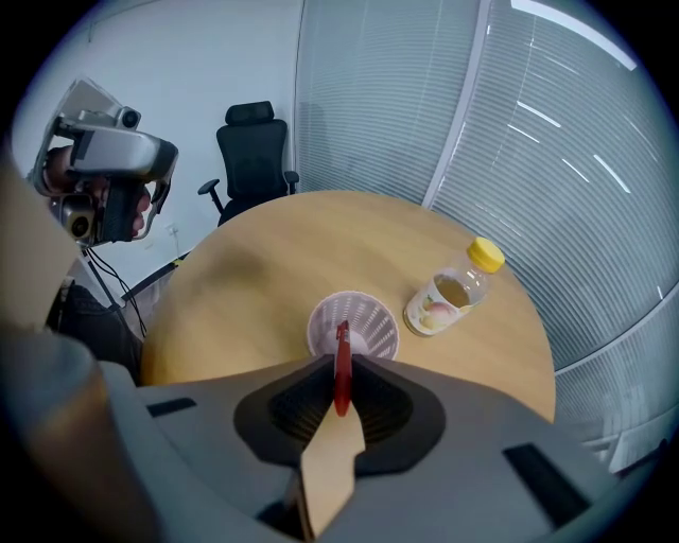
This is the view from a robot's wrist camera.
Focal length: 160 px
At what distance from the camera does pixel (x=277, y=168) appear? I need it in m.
1.071 m
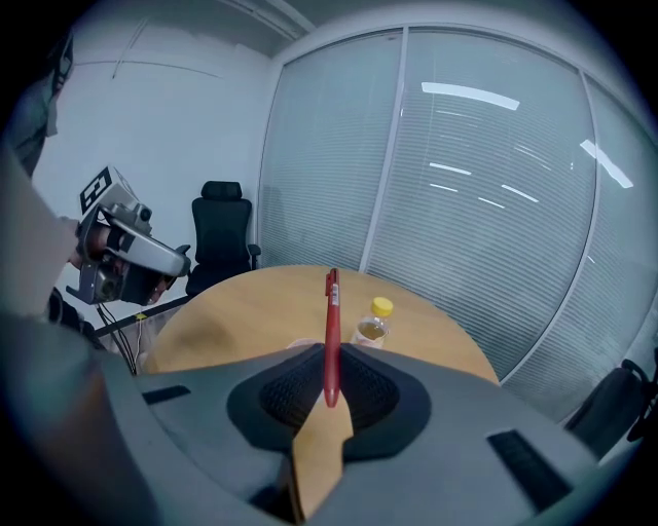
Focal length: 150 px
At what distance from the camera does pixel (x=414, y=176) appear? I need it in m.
0.624 m
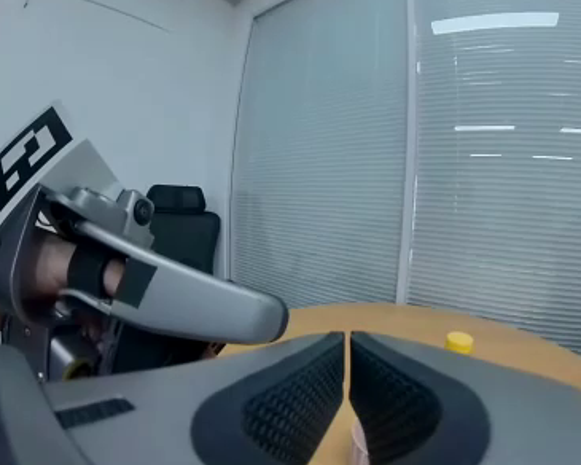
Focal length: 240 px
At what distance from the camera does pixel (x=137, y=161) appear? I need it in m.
1.341 m
